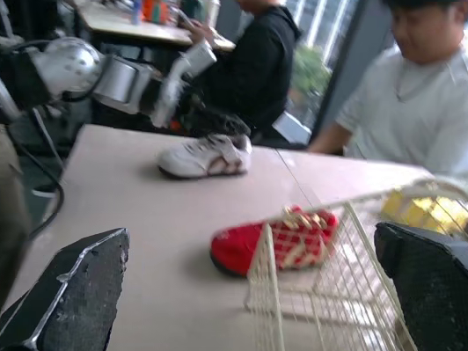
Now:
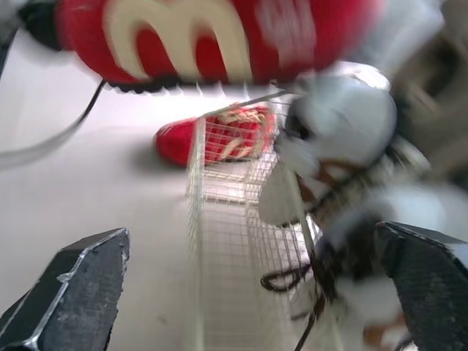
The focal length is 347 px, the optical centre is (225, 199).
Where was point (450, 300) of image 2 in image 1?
on the gripper
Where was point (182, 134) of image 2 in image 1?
[239, 239]
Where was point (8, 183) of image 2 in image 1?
hidden
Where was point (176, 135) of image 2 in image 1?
[232, 240]
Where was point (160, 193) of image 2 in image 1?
[217, 306]
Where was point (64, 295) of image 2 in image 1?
on the gripper
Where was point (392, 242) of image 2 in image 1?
on the gripper
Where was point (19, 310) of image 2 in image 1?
on the gripper
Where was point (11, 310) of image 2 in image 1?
on the gripper
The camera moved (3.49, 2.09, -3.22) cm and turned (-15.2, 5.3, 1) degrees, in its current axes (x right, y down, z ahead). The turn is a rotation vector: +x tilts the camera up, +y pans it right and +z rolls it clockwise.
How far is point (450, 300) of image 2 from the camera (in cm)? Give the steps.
In image 1: it moves with the camera, so can't triangulate
Depth by eye ≈ 7.1 cm
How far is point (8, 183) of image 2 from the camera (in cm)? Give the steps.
In image 1: hidden, so can't triangulate
Depth by eye ≈ 37.4 cm
